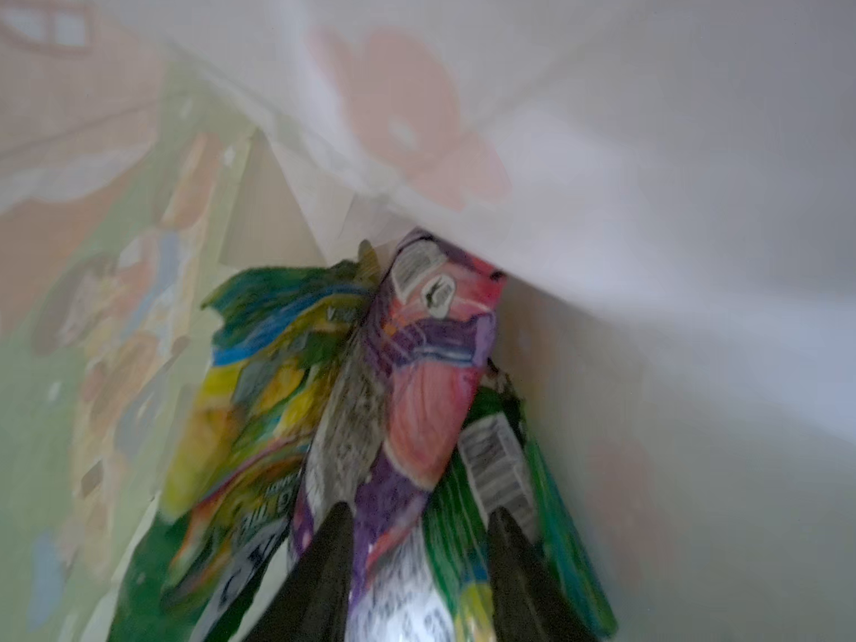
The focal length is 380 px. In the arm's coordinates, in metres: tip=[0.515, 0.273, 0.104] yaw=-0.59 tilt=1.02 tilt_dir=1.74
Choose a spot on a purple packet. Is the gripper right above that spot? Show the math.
Purple packet: at (415, 378)
Going straight down, the gripper lands at: (497, 498)
Gap right in the picture ~ -0.010 m
Gap up in the picture ~ 0.034 m
Picture right, in the arm's axes = (cos(yaw), sin(yaw)) = (cos(-0.59), sin(-0.59)) = (0.831, -0.556)
Picture up, in the arm's axes = (-sin(yaw), cos(yaw)) = (0.556, 0.831)
Move = gap right * picture right + gap up * picture up = -0.010 * (0.831, -0.556) + 0.034 * (0.556, 0.831) = (0.011, 0.034) m
Goal = tip + move = (0.515, 0.273) + (0.011, 0.034) = (0.526, 0.307) m
Distance to move = sqrt(0.011**2 + 0.034**2) = 0.036 m
Lined up (within 0.02 m)? 0.036 >= 0.02, so no
